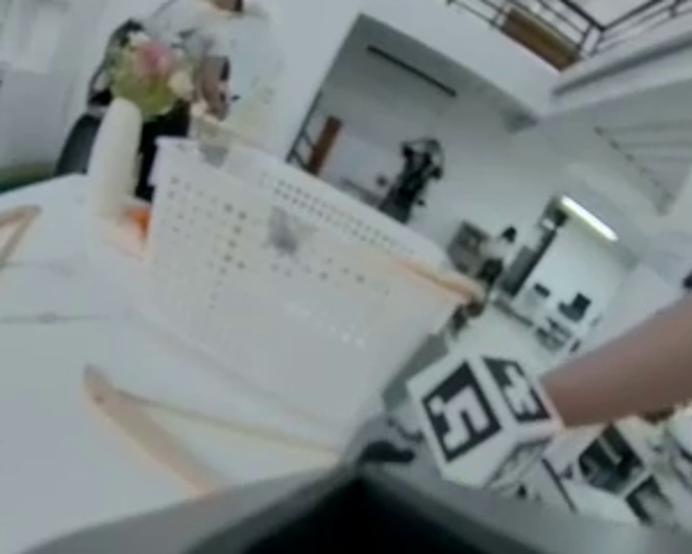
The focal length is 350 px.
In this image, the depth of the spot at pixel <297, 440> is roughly 34.9 centimeters.
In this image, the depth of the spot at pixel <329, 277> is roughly 32.6 centimeters.
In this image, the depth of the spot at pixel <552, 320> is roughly 496.4 centimeters.
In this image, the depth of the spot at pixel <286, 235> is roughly 31.9 centimeters.
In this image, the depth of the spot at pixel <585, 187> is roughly 408.7 centimeters.
